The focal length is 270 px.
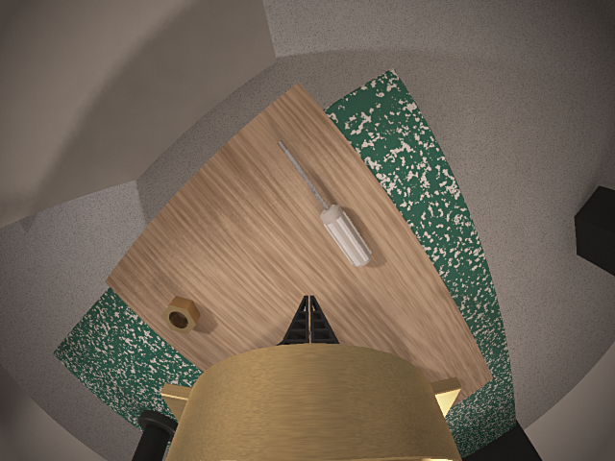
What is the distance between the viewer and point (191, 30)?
38.8cm

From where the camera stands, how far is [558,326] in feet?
4.795

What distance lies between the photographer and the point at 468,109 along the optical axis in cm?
95.8

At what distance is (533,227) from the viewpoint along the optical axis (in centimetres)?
115.3

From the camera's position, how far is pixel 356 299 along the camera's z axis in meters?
0.296

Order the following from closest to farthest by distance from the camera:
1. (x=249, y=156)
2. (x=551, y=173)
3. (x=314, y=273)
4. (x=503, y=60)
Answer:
(x=249, y=156) < (x=314, y=273) < (x=503, y=60) < (x=551, y=173)

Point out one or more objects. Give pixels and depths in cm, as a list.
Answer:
- nut (178, 320): 28.8 cm
- screwdriver (336, 222): 24.3 cm

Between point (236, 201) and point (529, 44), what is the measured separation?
170.5 centimetres

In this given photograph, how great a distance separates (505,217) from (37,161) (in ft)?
5.807

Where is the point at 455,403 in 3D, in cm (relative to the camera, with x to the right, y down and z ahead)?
(29.2, 34.1, 39.1)

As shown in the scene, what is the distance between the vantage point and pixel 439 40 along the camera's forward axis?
0.859 m

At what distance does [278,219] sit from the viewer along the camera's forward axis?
263 millimetres

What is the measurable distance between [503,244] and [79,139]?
5.756 ft

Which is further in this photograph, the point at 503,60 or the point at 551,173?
the point at 551,173

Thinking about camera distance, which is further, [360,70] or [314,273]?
[360,70]

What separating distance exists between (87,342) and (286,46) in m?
1.099

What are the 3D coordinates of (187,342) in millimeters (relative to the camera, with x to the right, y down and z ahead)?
(-159, 149, 309)

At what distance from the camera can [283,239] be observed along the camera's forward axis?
270 millimetres
